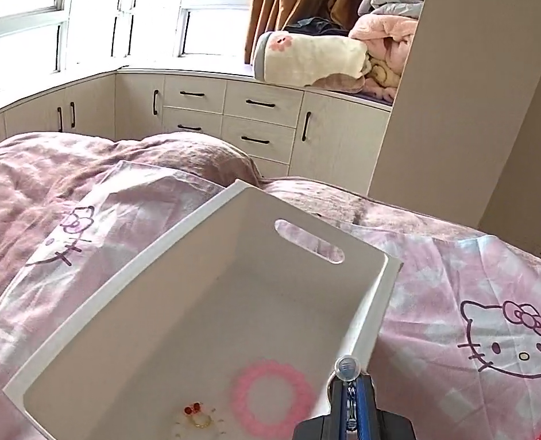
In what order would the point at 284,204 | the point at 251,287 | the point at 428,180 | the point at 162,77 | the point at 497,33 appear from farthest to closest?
the point at 162,77 → the point at 428,180 → the point at 497,33 → the point at 251,287 → the point at 284,204

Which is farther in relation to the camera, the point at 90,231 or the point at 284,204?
the point at 90,231

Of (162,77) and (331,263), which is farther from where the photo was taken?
(162,77)

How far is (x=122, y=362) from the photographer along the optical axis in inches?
9.78

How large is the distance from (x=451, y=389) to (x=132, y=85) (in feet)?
6.241

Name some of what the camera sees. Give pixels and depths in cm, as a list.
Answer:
- small round-headed earring [347, 368]: 11.7 cm

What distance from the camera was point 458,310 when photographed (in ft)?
1.269

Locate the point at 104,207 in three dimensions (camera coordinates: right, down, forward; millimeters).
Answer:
(-220, -27, 433)

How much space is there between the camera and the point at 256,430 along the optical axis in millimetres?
251

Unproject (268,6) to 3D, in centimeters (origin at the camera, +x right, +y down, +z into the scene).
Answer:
(-7.7, -118.4, 168.9)

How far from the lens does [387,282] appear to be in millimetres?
291

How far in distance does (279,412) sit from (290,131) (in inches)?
52.87

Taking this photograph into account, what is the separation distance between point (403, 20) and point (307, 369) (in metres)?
1.329

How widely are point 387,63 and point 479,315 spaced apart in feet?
4.047

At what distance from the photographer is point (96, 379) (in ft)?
0.718

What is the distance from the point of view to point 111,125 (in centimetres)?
181.3

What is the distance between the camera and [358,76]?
4.225ft

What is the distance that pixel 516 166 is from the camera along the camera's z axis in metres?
0.936
